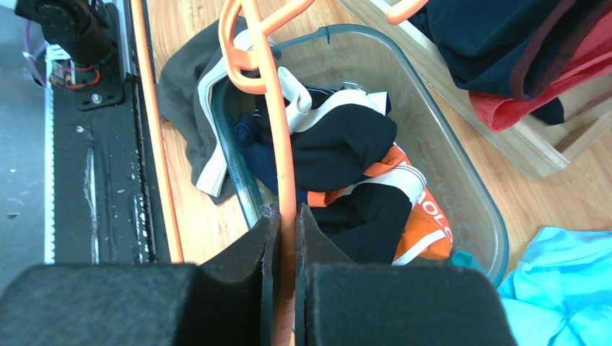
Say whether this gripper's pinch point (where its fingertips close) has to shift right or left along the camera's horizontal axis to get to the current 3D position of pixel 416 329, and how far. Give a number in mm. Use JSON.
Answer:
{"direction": "right", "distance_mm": 17}

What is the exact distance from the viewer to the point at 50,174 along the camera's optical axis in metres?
0.429

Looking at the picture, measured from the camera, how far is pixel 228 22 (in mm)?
163

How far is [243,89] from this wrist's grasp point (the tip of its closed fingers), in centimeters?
6.4

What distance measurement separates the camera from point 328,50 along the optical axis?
42.0cm

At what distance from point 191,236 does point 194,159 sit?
104 mm

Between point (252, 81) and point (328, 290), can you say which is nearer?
point (328, 290)

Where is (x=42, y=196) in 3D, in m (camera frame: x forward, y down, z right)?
(0.419, 0.035, -0.355)

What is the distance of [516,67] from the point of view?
277mm

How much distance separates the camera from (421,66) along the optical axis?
45.4cm

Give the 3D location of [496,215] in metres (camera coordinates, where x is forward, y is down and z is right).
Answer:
(0.323, 0.046, 0.202)

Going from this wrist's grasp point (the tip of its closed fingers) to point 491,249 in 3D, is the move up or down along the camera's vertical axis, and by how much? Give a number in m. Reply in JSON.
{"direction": "down", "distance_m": 0.063}

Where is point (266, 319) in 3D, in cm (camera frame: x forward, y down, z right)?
(6.7, 3.2, -0.8)

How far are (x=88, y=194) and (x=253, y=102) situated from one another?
0.258 m

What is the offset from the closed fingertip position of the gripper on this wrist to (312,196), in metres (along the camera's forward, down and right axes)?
(0.185, 0.008, 0.016)

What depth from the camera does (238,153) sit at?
0.359 metres

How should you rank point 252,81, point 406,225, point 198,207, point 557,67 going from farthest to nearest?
1. point 198,207
2. point 406,225
3. point 557,67
4. point 252,81

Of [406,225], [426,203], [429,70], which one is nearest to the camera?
[406,225]

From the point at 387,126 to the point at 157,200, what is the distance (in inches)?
12.72

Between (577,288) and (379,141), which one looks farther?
(577,288)

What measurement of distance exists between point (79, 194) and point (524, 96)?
0.532 m

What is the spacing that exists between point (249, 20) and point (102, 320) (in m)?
0.148

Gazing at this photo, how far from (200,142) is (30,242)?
25.3cm

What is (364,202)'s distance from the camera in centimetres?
31.8

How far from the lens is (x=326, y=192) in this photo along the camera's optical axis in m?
0.319

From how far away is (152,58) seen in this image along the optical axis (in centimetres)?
49.5

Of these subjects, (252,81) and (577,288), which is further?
(577,288)
